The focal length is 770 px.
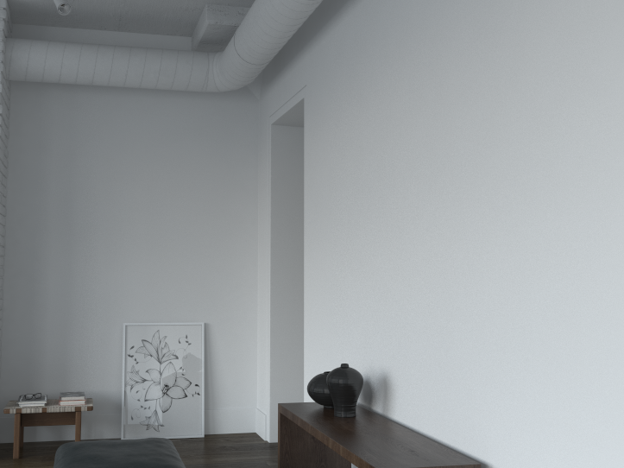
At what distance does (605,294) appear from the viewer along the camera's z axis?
2148 millimetres

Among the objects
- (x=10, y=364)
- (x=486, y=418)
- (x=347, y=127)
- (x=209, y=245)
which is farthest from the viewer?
(x=209, y=245)

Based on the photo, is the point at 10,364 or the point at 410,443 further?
the point at 10,364

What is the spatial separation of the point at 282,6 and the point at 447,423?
236 cm

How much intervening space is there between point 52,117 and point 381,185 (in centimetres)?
329

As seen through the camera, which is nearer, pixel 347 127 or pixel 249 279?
pixel 347 127

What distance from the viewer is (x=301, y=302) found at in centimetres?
598

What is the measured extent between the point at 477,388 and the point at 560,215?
0.78 m

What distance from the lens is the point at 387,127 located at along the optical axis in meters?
3.65

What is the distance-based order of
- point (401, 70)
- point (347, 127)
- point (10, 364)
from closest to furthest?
point (401, 70), point (347, 127), point (10, 364)

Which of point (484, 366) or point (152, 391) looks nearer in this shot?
point (484, 366)

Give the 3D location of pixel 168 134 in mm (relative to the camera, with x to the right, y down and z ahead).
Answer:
(-1165, -811, 6143)

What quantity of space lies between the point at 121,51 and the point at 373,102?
2.57m

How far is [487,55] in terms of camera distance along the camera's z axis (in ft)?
9.08

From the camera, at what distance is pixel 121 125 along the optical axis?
604 centimetres

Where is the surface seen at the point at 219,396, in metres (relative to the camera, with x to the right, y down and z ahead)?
(-0.74, 1.30, 6.15)

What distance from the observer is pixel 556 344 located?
2.36 metres

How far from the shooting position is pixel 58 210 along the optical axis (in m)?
5.86

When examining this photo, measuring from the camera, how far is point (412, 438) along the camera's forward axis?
3095mm

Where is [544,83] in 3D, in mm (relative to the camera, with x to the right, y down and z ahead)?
(725, -472, 2431)

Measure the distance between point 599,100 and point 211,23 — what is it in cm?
384

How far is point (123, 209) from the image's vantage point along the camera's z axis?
6008 millimetres

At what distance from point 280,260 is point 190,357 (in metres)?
1.07
